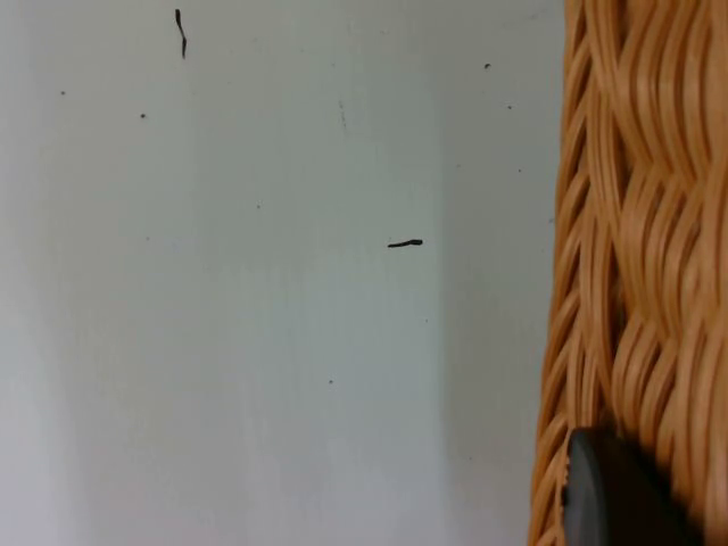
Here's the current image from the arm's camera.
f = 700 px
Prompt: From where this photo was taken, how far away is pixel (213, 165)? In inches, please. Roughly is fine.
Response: Approximately 9 in.

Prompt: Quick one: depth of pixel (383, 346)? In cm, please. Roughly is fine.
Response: Its depth is about 25 cm.

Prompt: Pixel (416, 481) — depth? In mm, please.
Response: Looks like 271 mm.

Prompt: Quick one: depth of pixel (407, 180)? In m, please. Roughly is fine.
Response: Approximately 0.24 m.

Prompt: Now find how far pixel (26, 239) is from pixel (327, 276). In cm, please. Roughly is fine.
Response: 9 cm

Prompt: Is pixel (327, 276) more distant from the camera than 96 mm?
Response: yes

